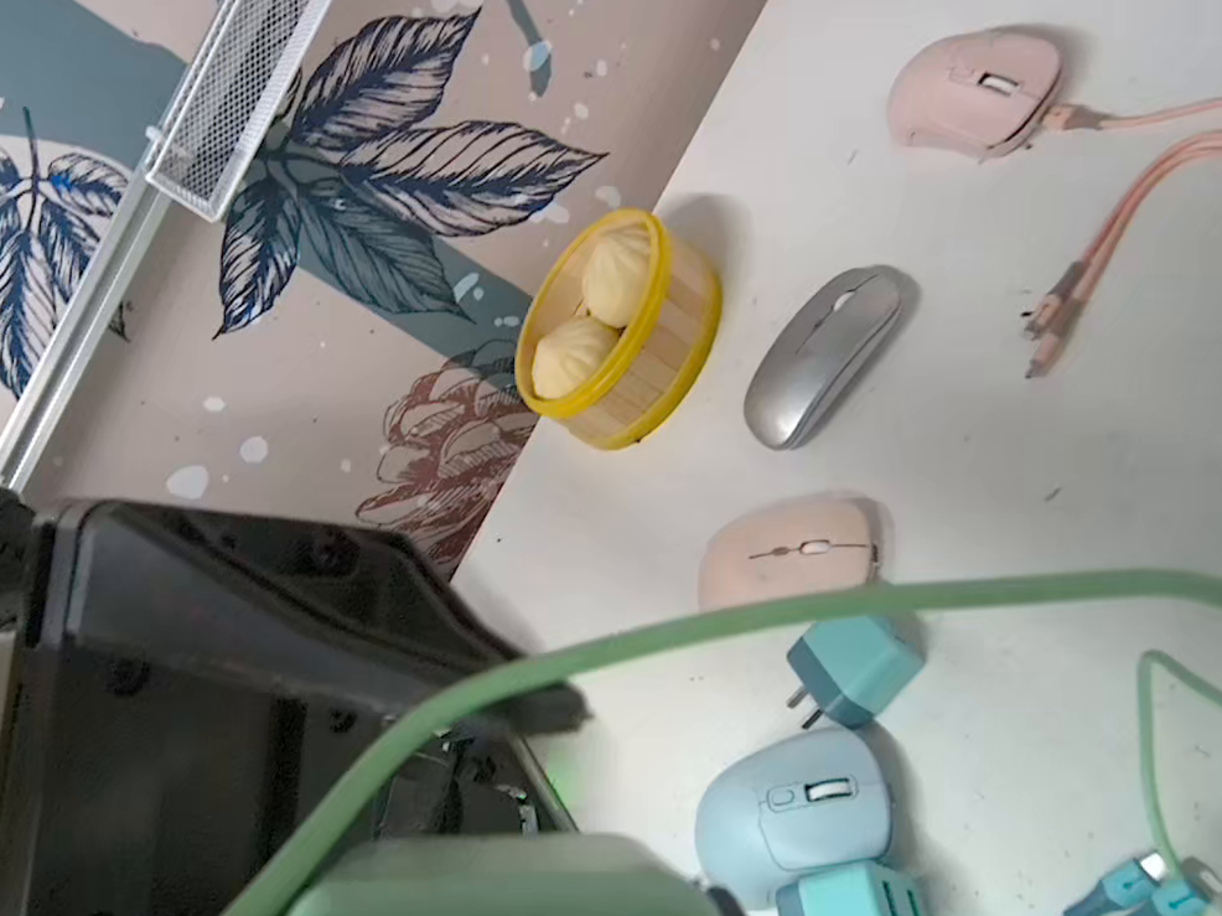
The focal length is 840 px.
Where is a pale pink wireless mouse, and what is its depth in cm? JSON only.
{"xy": [967, 99], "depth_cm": 45.1}
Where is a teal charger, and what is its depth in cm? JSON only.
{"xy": [850, 910], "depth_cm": 32.6}
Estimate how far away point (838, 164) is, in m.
0.565
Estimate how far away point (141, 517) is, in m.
0.138
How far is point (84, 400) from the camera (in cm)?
67.8
